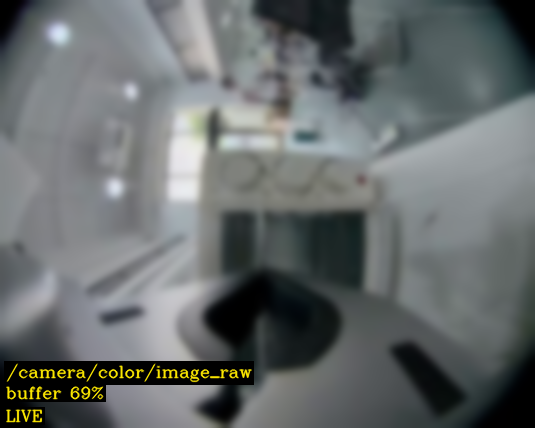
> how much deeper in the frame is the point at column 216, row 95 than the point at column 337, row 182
11.0 feet
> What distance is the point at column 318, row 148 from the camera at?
6.3 feet
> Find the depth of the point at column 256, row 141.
13.9 feet
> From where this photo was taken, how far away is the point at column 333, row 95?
4.2 feet
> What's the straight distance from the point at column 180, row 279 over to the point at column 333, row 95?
12.6 feet
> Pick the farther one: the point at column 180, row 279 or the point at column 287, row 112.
the point at column 287, row 112
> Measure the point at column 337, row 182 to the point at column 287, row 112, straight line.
14.4 feet
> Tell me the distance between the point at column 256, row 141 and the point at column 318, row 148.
9.7 feet
